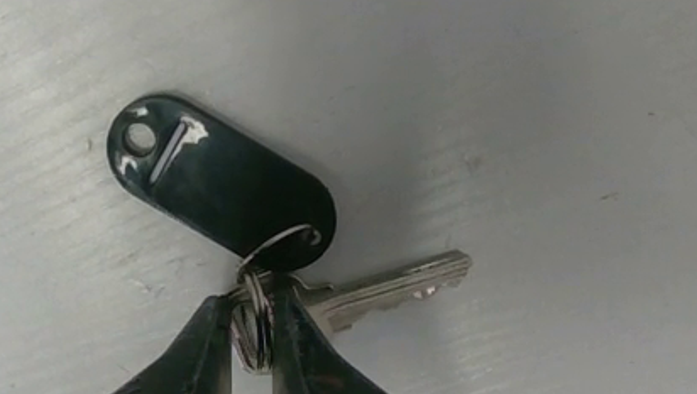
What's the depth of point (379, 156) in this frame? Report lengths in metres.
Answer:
About 0.144 metres
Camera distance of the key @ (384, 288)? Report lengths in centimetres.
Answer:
About 15.3 centimetres
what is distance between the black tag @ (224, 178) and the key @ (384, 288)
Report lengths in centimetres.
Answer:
About 4.0 centimetres
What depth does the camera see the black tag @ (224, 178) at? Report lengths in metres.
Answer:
About 0.142 metres
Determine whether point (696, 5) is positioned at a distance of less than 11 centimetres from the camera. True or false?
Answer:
False
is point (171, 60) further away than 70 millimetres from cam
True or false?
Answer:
True
